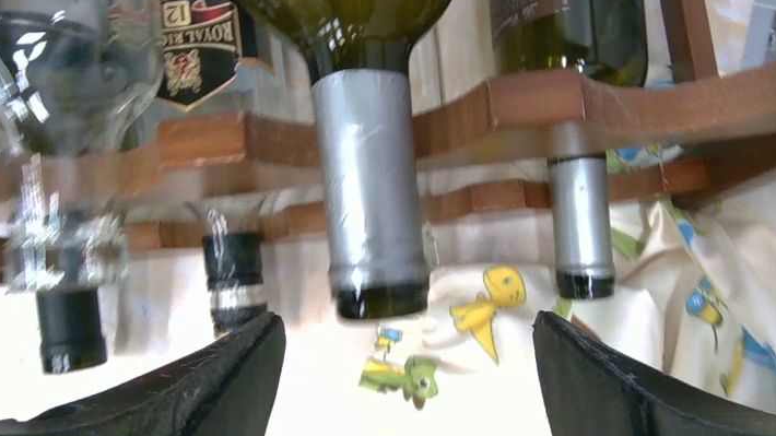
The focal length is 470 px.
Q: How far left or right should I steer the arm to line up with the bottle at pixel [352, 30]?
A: About 15 mm to the left, I think.
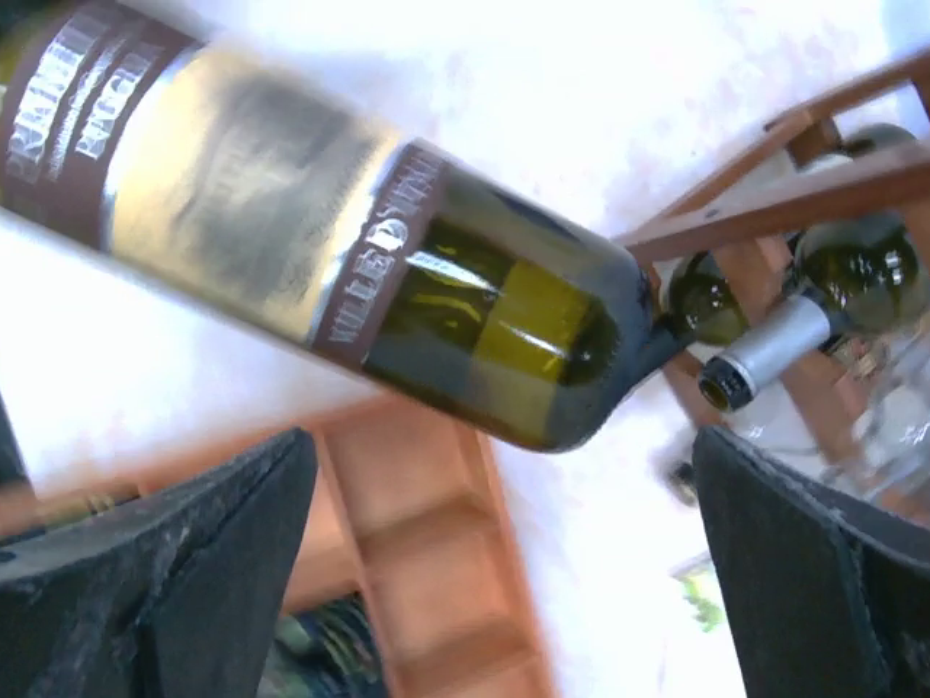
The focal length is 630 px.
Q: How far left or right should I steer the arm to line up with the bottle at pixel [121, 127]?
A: About 93 mm to the left, I think.
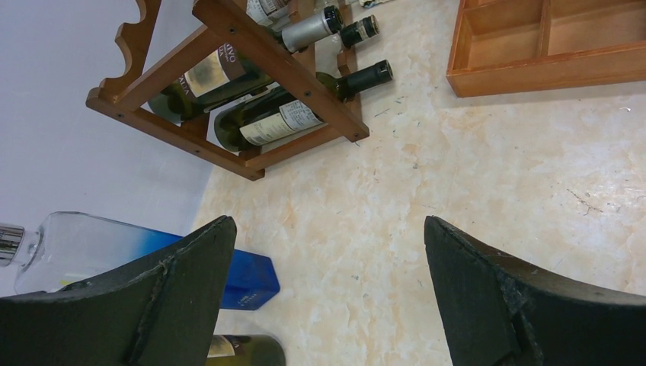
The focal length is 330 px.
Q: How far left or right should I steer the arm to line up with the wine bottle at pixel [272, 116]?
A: About 84 mm to the left, I think.
